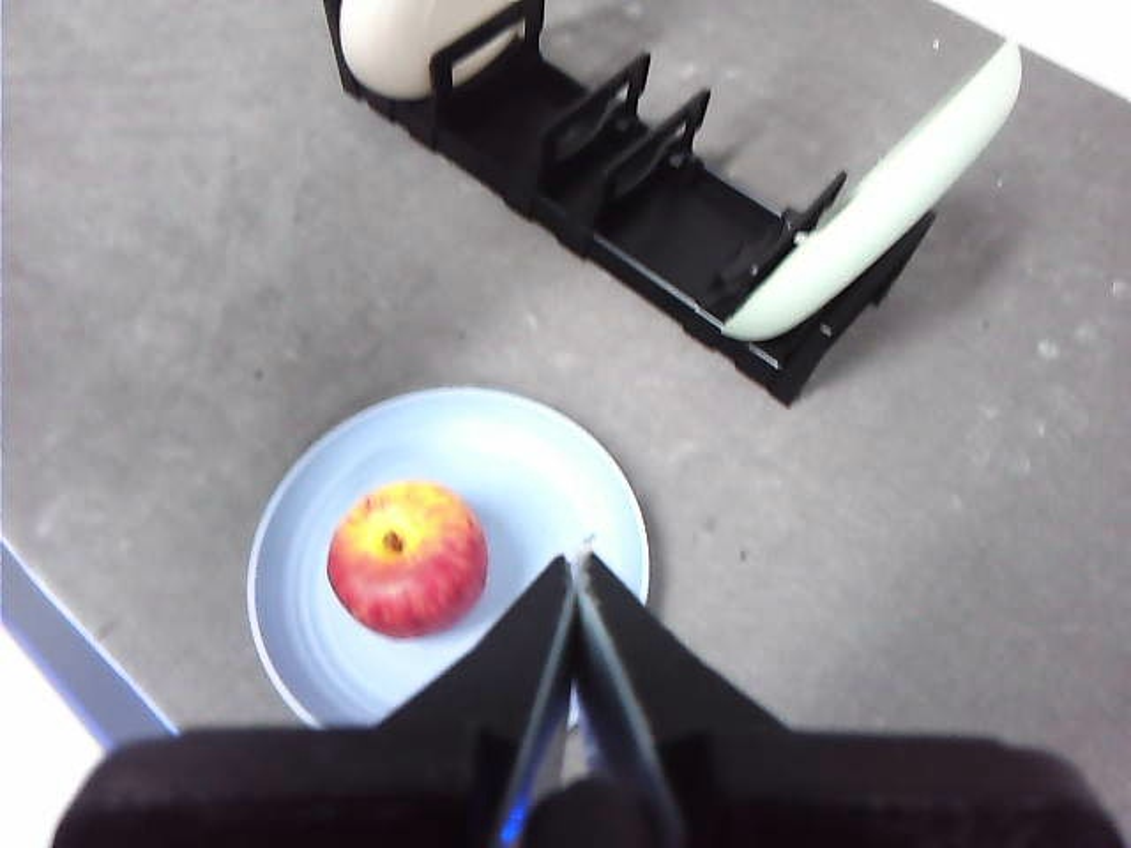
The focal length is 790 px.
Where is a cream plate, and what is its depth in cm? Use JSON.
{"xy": [398, 36], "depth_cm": 47.8}
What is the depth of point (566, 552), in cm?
43.3
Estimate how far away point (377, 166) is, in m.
0.559
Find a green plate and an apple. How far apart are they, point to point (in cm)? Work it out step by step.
Green plate: at (884, 202), depth ≈ 34.8 cm
Apple: at (409, 557), depth ≈ 35.6 cm
Offset in the image plane ≈ 26.0 cm
Depth offset = 35.6 - 34.8 = 0.8 cm
Straight-line distance = sqrt(offset in the image plane^2 + depth offset^2) = sqrt(26.0^2 + 0.8^2) = 26.0 cm
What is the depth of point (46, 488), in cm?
43.1
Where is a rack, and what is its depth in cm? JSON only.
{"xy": [663, 219], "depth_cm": 54.7}
